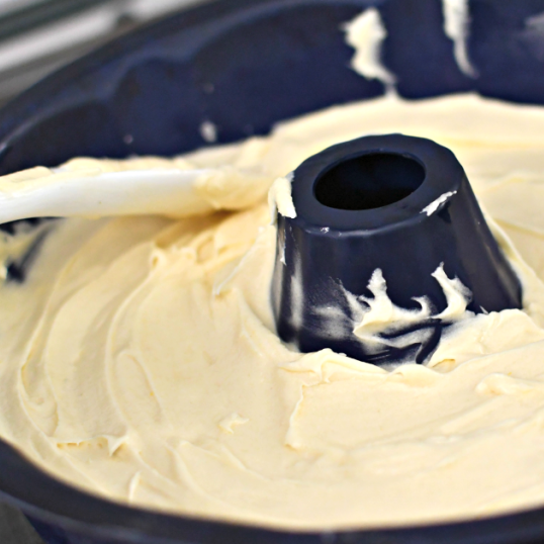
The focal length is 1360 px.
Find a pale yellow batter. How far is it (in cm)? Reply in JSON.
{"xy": [493, 391], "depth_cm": 32.8}
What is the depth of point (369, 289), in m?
0.341
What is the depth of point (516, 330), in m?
0.344
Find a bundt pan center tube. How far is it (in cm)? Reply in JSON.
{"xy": [381, 249], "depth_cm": 33.3}
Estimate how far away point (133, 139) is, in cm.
42.6
